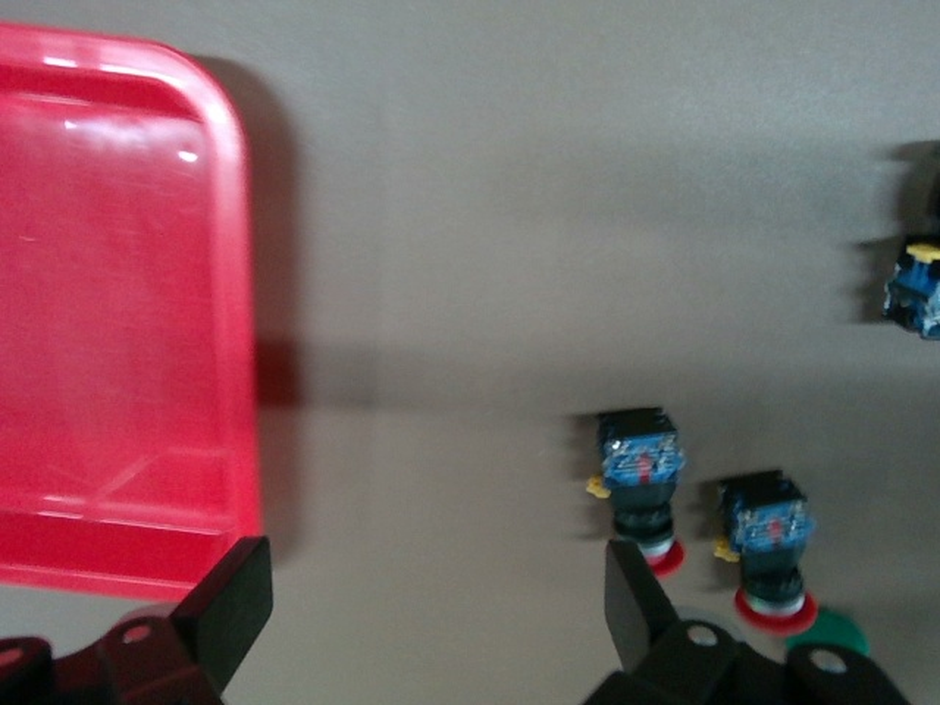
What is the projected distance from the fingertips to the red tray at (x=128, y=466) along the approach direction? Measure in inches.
The red tray at (x=128, y=466) is 5.4 inches ahead.
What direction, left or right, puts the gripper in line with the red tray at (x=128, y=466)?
Hmm, left.
